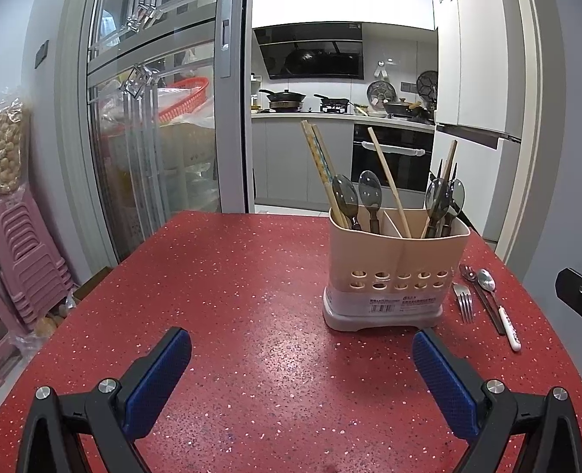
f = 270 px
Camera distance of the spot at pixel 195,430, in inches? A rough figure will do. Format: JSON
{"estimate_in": 7}

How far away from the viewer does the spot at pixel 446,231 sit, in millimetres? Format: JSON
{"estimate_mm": 284}

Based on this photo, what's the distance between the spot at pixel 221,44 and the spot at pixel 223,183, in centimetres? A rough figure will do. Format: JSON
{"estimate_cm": 35}

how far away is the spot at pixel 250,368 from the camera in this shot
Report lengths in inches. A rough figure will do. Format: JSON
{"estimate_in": 10}

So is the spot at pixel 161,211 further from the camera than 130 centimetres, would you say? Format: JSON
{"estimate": false}

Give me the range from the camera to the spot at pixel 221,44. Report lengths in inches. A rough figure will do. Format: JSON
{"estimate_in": 19}

